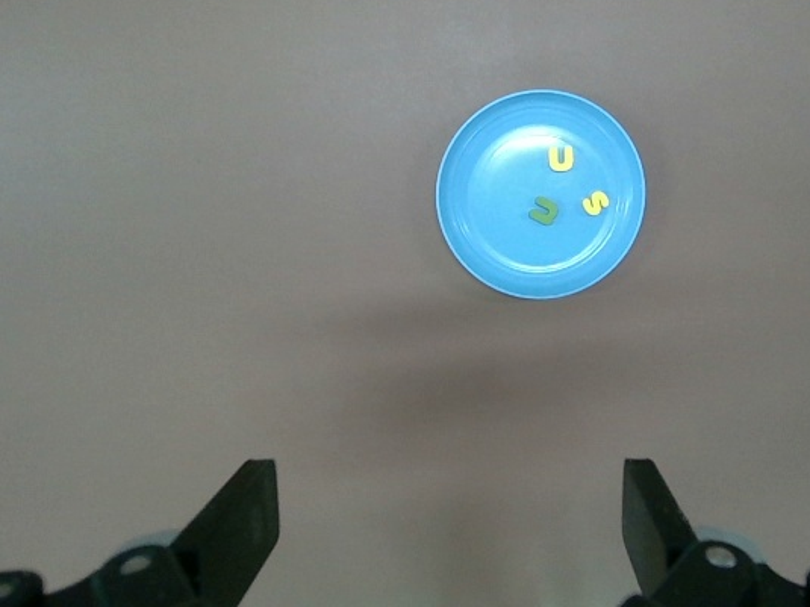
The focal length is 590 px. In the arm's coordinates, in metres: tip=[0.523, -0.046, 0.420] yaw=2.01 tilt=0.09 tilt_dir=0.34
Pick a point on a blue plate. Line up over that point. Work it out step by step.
Blue plate: pixel (501, 247)
Going straight down, the gripper lands at: (482, 237)
Offset right in the image ≈ 0.019 m
Offset up in the image ≈ -0.010 m
Image right, in the arm's axes = (cos(yaw), sin(yaw)) = (cos(2.01), sin(2.01)) = (-0.425, 0.905)
Image up, in the arm's axes = (-sin(yaw), cos(yaw)) = (-0.905, -0.425)
Move = offset right × image right + offset up × image up = 0.019 × (-0.425, 0.905) + (-0.010) × (-0.905, -0.425) = (0.001, 0.021) m
New position = tip + move = (0.523, -0.046) + (0.001, 0.021) = (0.524, -0.025) m
Length of the move = √(0.001² + 0.021²) = 0.021 m
Lined up before moving (within 0.02 m)? 0.021 ≥ 0.02, so no
